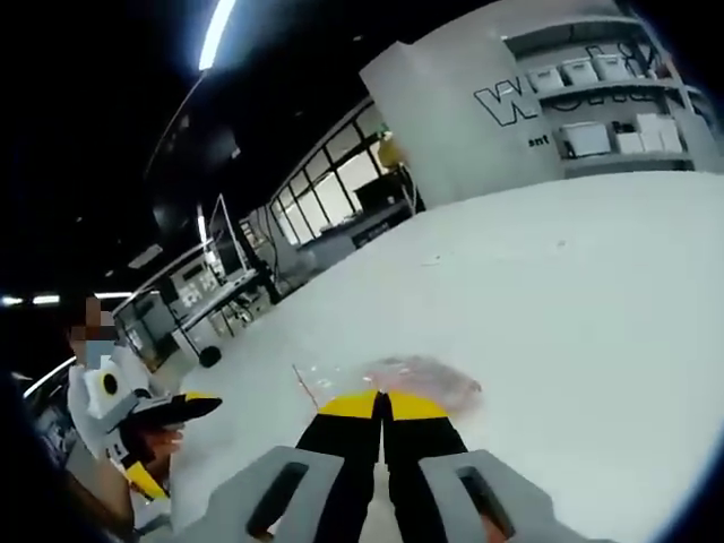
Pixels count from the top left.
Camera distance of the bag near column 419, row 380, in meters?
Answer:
0.20
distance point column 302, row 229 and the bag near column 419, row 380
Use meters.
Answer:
5.90
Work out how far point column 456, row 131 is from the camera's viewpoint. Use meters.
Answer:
2.09
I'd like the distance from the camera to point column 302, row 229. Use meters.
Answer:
5.63
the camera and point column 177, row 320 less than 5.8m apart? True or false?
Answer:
True
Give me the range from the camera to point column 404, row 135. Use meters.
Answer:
2.38
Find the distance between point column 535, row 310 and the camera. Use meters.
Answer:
0.20
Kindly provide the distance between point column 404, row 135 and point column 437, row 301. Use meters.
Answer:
2.69
